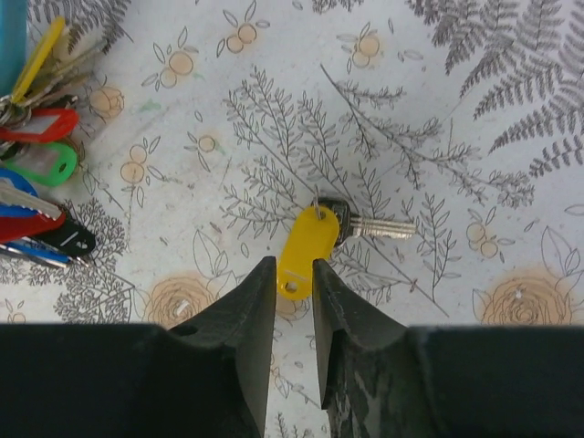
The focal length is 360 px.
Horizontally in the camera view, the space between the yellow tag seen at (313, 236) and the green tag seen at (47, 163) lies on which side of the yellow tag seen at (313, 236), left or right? left
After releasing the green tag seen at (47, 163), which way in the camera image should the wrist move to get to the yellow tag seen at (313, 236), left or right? right
